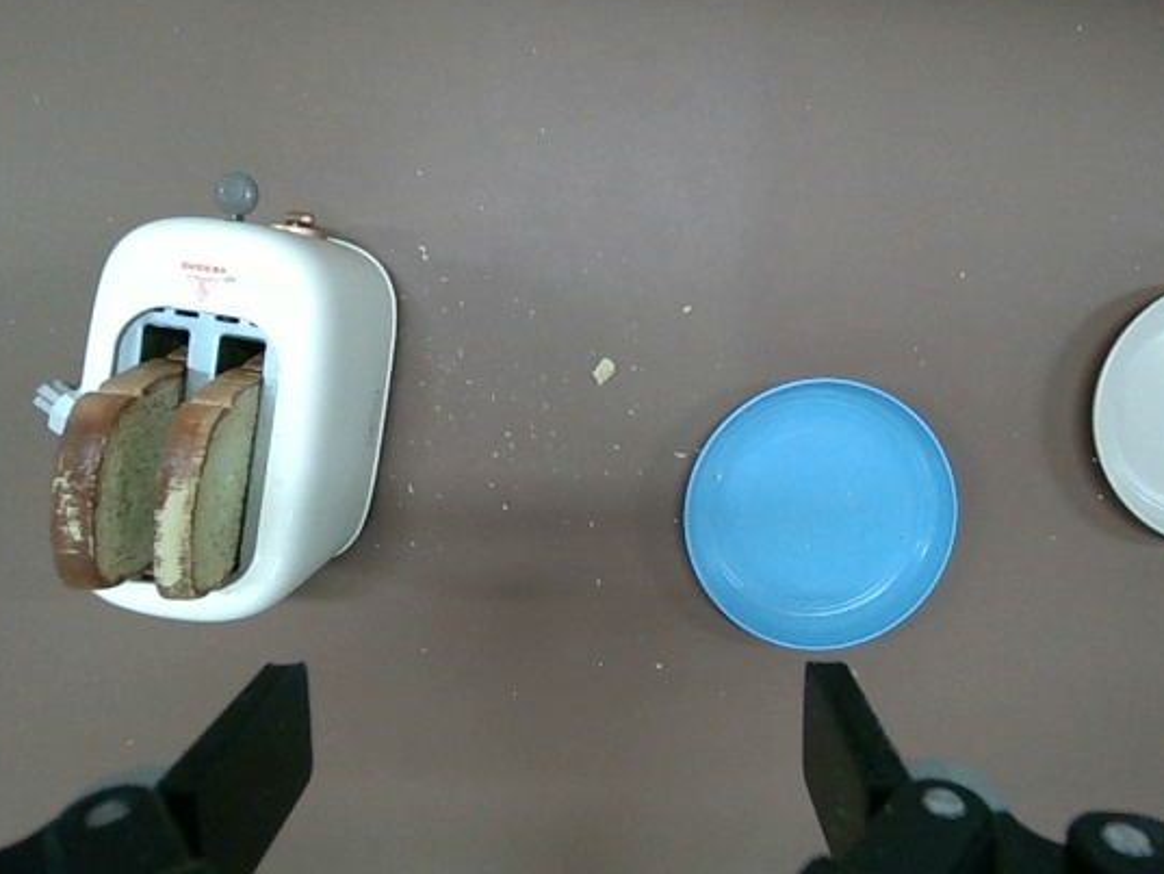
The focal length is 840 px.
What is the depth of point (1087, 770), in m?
0.64
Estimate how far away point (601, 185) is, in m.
0.61
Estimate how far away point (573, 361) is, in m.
0.61
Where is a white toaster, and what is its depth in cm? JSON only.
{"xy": [230, 289], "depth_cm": 44.7}
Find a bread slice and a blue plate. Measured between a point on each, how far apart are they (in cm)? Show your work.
Bread slice: pixel (207, 456), depth ≈ 39.5 cm
Blue plate: pixel (824, 489), depth ≈ 61.7 cm
Offset in the image plane ≈ 35.1 cm
Depth offset = 61.7 - 39.5 = 22.2 cm
Distance = √(offset in the image plane² + depth offset²) = √(35.1² + 22.2²) = 41.5 cm
